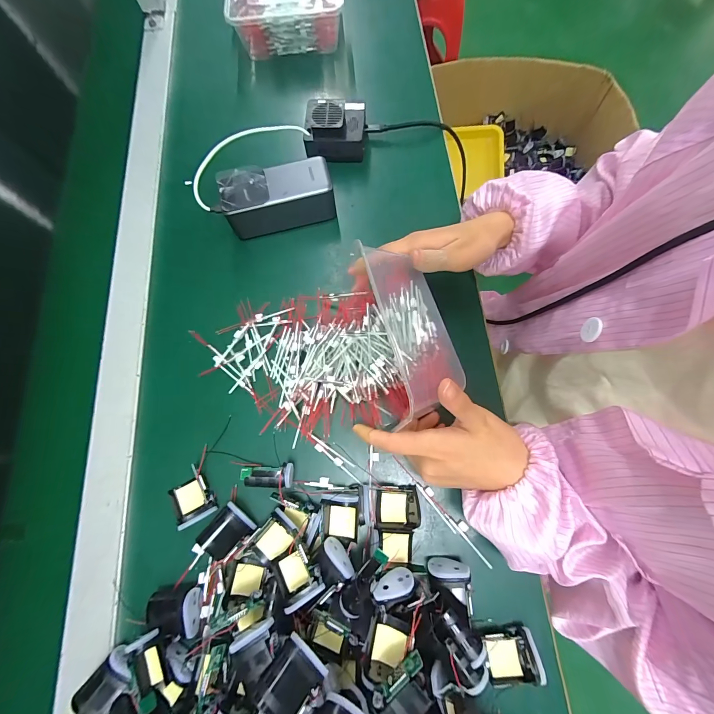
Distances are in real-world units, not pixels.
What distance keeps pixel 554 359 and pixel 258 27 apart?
0.596m

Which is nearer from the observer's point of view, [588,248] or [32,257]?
[588,248]

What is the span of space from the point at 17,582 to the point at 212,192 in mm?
932

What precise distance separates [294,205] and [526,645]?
48.4 cm

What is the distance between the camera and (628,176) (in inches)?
11.55

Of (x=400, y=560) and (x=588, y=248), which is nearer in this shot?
(x=588, y=248)

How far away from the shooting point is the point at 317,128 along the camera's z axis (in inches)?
15.46

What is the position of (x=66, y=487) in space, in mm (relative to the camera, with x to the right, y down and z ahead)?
(-725, 327, 784)

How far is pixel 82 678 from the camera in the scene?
26.8cm

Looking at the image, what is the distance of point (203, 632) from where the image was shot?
11.02 inches

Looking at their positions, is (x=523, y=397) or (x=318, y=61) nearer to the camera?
(x=523, y=397)

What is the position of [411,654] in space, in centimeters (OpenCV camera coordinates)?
(4.1, 22.2, 23.5)

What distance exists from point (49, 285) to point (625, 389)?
1160 mm

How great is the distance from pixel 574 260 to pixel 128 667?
0.525 m

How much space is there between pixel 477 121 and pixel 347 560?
1.307 metres

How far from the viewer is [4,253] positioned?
75.0 centimetres

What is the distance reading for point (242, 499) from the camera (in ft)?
1.044

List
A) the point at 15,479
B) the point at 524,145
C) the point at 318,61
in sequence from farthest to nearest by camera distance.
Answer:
the point at 524,145 → the point at 15,479 → the point at 318,61

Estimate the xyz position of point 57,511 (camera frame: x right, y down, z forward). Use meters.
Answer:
(-0.718, 0.371, 0.752)

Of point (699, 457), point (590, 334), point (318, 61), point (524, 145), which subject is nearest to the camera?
point (699, 457)

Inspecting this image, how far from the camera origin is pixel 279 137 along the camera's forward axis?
0.398 metres

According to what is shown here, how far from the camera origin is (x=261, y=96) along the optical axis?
0.488m

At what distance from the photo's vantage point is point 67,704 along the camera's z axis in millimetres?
258
